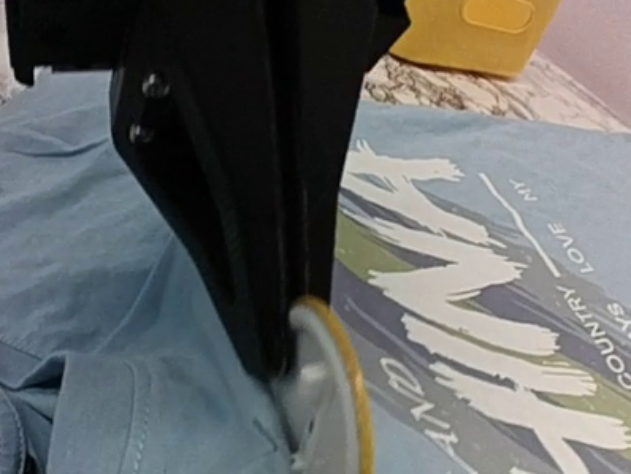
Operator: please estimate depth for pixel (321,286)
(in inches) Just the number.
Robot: 4.1
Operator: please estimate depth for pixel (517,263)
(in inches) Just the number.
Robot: 11.7
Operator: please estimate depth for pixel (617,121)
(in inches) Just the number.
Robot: 22.8
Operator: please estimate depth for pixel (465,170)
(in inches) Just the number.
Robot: 14.2
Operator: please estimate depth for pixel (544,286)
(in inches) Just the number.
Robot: 11.4
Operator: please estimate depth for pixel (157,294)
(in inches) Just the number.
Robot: 8.3
